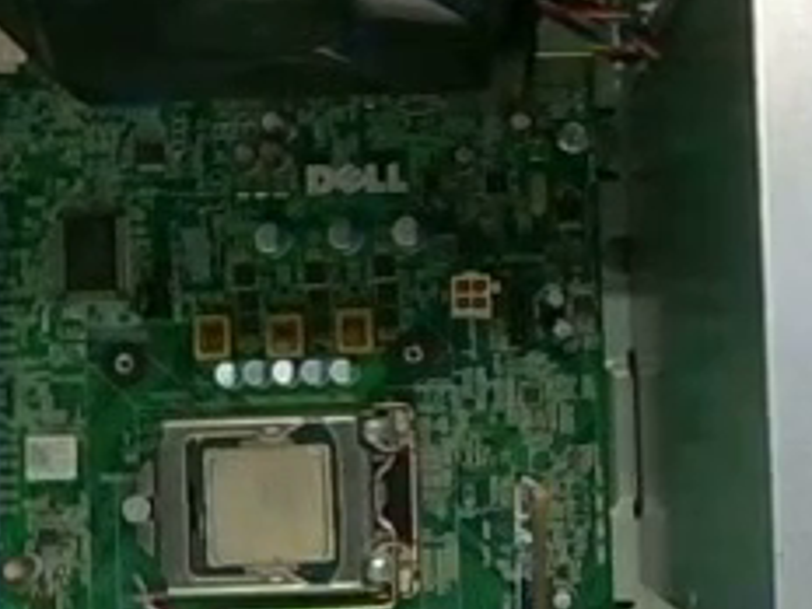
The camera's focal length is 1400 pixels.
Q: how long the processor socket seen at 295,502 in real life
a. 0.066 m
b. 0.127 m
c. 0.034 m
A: a
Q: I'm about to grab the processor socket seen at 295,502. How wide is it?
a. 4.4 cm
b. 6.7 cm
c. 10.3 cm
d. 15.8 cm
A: a
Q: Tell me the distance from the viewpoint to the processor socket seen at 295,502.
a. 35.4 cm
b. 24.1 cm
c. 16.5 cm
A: a
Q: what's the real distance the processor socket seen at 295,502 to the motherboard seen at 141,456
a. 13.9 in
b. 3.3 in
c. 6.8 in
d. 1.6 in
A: d
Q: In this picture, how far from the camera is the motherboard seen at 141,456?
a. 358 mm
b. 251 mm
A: a
